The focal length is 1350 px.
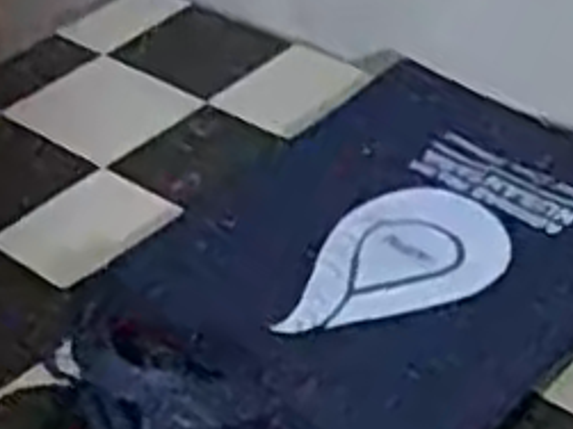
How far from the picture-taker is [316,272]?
102.1cm

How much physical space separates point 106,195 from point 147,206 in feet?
0.14

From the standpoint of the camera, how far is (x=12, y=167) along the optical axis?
1250mm

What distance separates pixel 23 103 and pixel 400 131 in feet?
1.17

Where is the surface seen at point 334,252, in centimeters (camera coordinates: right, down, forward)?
(3.6, 2.9, 103.8)

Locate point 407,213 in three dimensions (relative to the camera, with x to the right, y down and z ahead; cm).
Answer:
(9.4, -0.1, 106.3)

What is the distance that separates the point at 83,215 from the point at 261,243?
15.3cm

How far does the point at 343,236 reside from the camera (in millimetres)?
1046

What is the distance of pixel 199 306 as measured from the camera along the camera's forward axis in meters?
0.99

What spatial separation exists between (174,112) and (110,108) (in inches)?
2.40

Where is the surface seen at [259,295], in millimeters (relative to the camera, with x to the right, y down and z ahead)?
(-20, 60, 1005)

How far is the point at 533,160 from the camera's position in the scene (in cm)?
111.5

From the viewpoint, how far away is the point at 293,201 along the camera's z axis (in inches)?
42.94

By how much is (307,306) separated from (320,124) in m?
0.24

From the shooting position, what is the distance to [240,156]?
1162 mm

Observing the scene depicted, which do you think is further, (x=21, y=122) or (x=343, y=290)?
(x=21, y=122)

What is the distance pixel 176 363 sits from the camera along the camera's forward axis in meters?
0.88

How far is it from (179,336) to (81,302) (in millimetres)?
135

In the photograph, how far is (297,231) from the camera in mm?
1059
